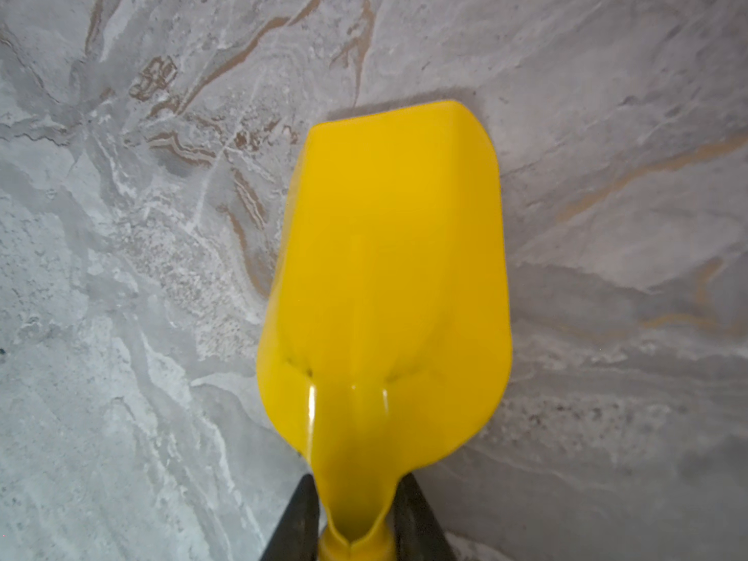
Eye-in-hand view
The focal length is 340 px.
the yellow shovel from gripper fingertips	4.4 centimeters
